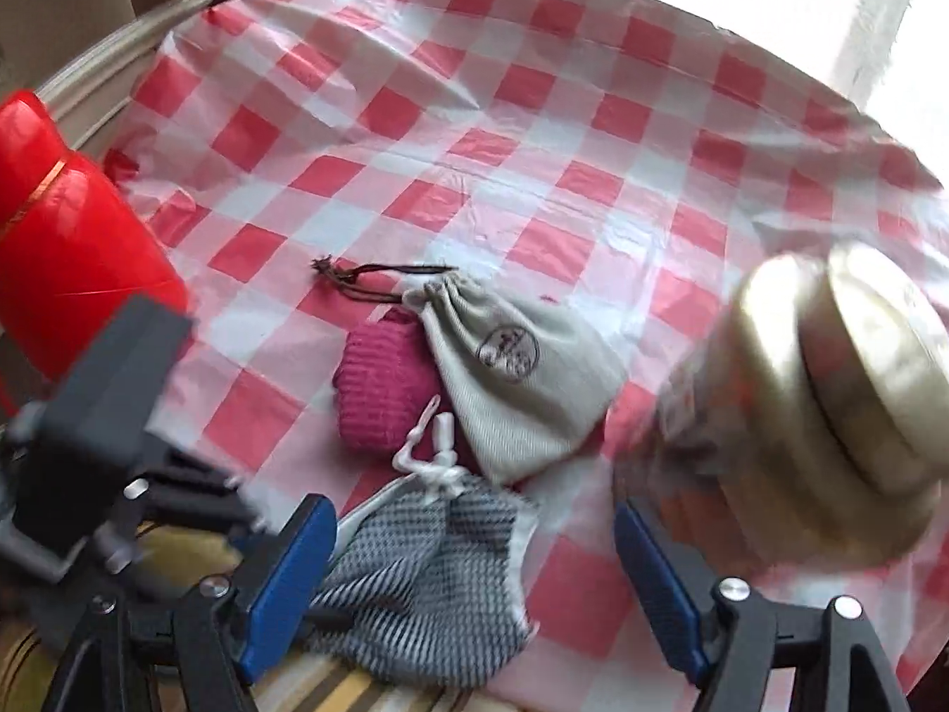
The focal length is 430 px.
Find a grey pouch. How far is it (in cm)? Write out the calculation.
Position in the image: (519, 382)
Endpoints: (489, 281), (570, 457)
Apparent span = √((570 - 489)² + (457 - 281)²) = 194 px
Real span ≈ 11.1 cm
Distance = focal length · real span / apparent span = 430 · 11.1 / 194 = 24.6 cm
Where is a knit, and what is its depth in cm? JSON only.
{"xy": [386, 389], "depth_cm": 22.9}
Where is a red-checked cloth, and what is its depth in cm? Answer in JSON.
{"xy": [470, 121], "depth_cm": 41.1}
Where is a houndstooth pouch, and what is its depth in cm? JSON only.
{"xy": [428, 593], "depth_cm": 19.2}
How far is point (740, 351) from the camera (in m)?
0.13
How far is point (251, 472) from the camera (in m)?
0.23
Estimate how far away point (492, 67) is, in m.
0.41
